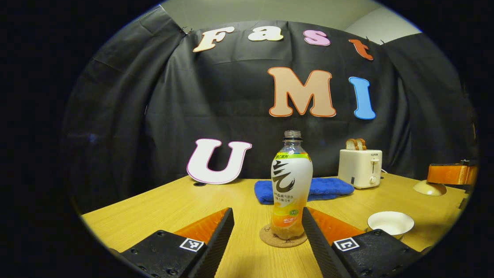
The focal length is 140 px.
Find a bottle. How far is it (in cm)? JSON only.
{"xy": [291, 167], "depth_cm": 18.1}
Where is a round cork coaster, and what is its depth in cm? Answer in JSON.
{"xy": [269, 237], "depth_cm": 19.5}
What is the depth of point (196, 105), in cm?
63.8
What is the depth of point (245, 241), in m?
0.187
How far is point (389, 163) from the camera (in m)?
0.622
